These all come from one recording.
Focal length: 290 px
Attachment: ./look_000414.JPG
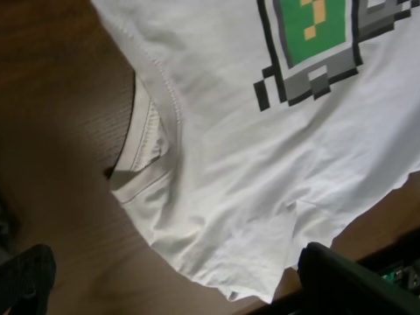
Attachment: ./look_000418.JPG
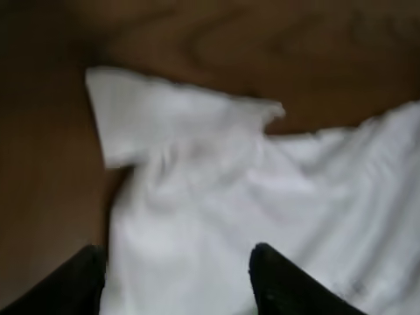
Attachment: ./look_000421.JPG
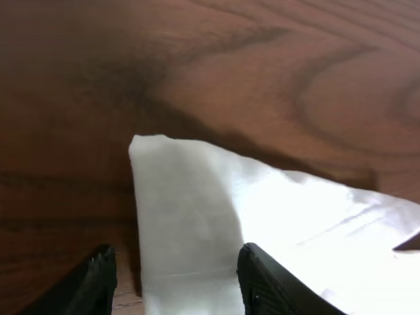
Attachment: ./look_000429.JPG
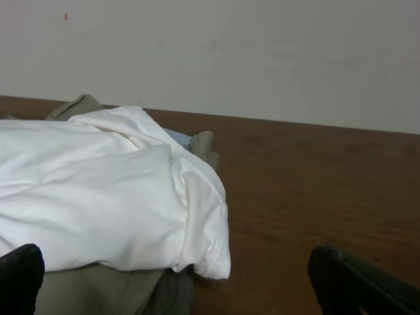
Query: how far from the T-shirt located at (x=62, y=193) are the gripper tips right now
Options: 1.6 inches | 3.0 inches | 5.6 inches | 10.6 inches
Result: 5.6 inches
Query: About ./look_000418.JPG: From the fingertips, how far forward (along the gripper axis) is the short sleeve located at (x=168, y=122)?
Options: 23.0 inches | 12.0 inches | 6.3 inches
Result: 6.3 inches
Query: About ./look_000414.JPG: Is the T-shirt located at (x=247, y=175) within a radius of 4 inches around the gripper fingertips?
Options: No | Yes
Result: No
